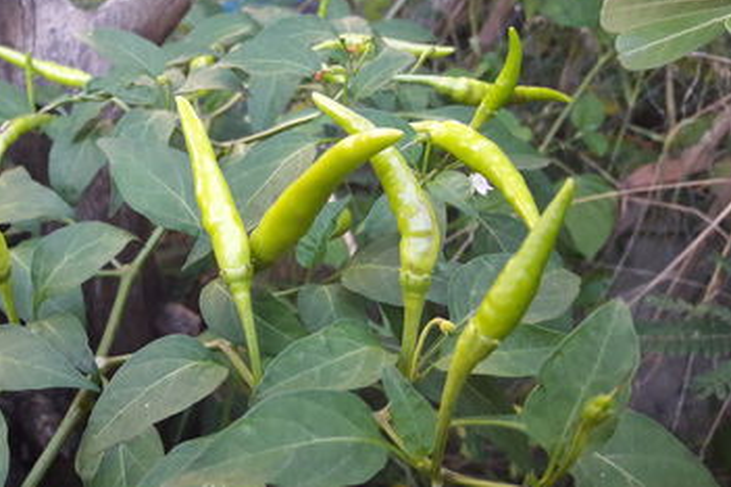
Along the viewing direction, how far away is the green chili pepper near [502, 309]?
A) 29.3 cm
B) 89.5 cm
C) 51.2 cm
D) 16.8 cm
A

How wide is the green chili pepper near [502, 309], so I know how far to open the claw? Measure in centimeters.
1.0 cm

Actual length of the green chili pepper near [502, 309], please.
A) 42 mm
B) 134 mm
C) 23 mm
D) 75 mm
D

